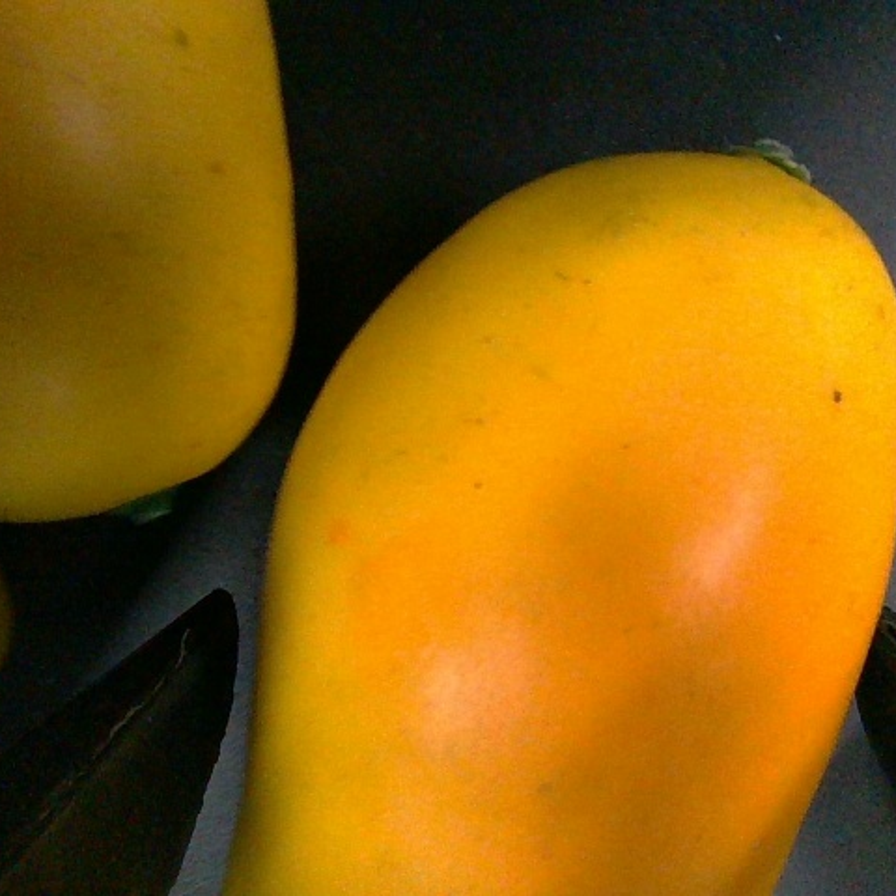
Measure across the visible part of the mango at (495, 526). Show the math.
Real size ~ 5.9 cm
Edges: (279, 498), (886, 578)
Size in pixels = sqrt((886 - 279)**2 + (578 - 498)**2) = 612 px
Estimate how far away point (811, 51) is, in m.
0.103
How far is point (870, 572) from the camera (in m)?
0.069
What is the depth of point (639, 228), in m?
0.062
